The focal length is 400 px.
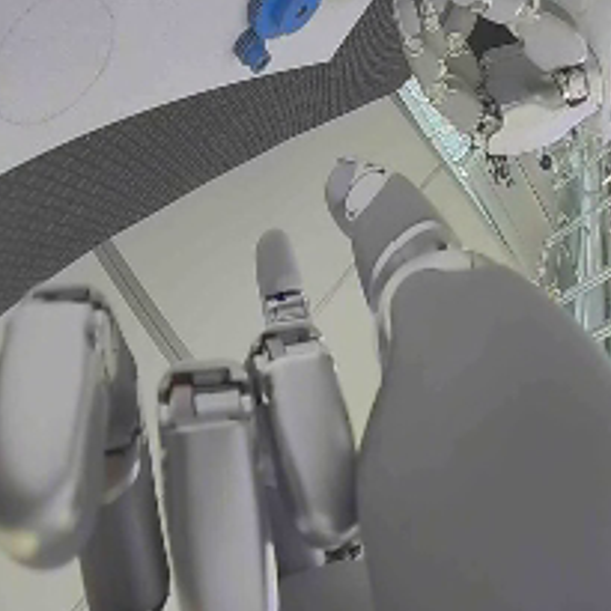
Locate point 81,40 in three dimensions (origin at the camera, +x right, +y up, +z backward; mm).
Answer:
(-110, 99, -167)

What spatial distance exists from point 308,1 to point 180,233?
3.128ft

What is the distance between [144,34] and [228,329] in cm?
99.9

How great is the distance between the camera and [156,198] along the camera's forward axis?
1.239ft

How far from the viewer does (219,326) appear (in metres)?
1.160

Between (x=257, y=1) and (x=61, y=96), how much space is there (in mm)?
127

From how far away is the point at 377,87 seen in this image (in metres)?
0.673

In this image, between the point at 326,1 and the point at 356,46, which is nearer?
the point at 326,1

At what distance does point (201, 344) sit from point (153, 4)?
0.978 metres

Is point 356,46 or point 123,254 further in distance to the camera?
point 123,254

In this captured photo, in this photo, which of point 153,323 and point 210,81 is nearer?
point 210,81

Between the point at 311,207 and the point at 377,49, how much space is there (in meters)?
0.844

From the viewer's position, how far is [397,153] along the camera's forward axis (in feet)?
4.542

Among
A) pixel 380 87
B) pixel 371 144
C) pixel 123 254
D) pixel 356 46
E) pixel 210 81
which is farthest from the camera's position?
pixel 371 144

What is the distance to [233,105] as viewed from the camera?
1.168ft

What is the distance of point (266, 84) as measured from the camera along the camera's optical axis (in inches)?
14.52

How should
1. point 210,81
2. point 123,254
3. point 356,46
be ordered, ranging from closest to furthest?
1. point 210,81
2. point 356,46
3. point 123,254

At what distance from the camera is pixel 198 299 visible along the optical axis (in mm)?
1141

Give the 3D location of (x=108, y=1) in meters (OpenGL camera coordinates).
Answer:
(-0.096, 0.111, -0.161)

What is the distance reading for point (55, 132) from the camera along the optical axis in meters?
0.201

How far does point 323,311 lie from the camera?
51.20 inches

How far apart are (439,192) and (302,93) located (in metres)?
1.073

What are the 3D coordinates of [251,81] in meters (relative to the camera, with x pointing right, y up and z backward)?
(-0.052, 0.158, -0.342)
